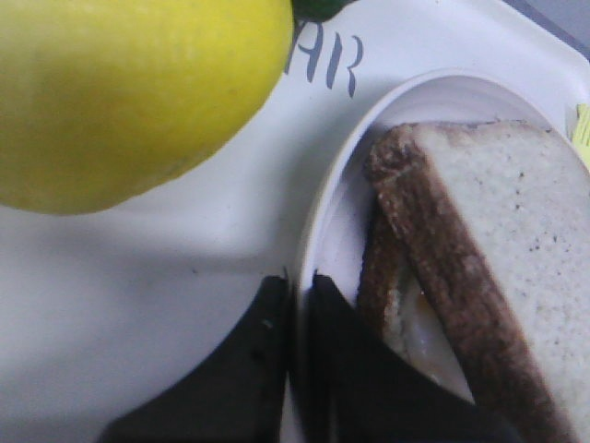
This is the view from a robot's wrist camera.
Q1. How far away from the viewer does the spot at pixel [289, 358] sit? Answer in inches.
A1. About 4.3 in.

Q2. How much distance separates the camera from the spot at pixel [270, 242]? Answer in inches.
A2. 6.1 in.

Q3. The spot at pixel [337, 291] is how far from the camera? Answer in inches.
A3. About 4.2 in.

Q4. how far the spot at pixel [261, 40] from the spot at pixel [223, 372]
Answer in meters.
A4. Somewhere around 0.068 m.

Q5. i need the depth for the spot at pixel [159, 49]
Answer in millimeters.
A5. I'd say 85 mm.

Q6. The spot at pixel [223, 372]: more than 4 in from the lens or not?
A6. Nope

